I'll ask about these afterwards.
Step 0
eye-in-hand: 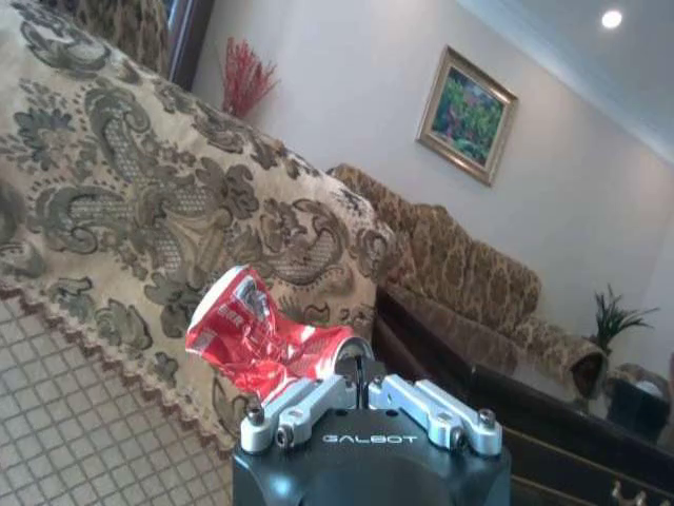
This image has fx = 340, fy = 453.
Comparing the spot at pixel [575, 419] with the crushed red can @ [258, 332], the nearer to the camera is the crushed red can @ [258, 332].
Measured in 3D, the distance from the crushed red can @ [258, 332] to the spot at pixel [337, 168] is 232 cm.
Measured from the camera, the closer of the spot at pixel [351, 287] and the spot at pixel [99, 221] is the spot at pixel [99, 221].
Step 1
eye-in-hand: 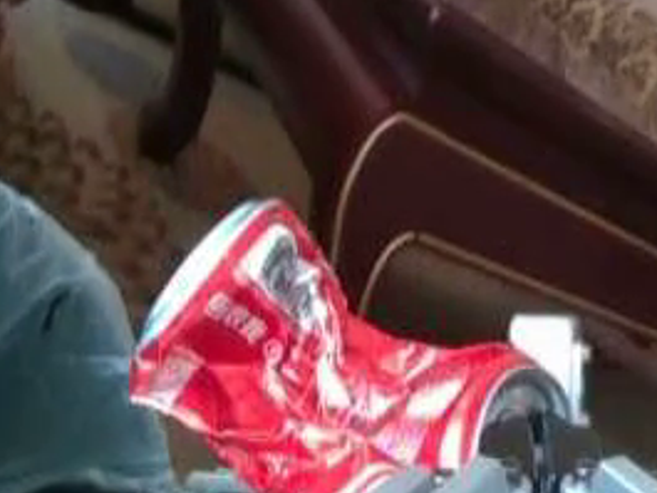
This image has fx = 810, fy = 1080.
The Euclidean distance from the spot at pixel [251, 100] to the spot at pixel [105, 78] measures 42 cm.
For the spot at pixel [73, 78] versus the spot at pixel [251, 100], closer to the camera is the spot at pixel [73, 78].
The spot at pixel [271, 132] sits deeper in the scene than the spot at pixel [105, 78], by 26 cm.
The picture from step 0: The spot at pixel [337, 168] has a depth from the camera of 249 cm.
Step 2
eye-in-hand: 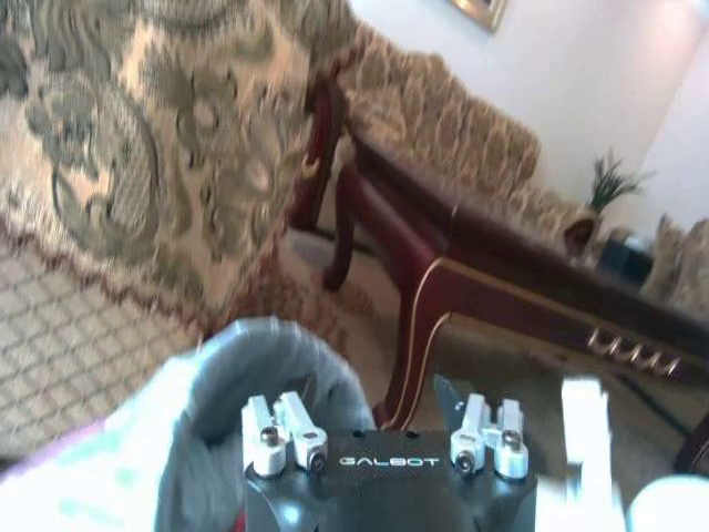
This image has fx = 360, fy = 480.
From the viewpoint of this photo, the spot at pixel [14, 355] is 45 cm away.
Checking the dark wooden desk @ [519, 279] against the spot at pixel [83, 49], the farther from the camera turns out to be the dark wooden desk @ [519, 279].
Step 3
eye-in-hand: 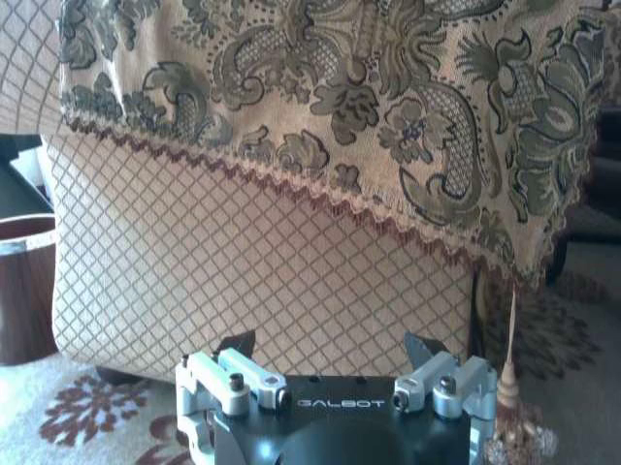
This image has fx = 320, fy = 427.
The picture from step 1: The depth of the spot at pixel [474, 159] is 90 cm.
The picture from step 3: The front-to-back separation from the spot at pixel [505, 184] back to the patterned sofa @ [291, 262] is 25 cm.
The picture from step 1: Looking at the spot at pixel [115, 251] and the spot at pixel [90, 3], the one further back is the spot at pixel [90, 3].
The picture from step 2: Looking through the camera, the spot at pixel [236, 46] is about 32 cm away.
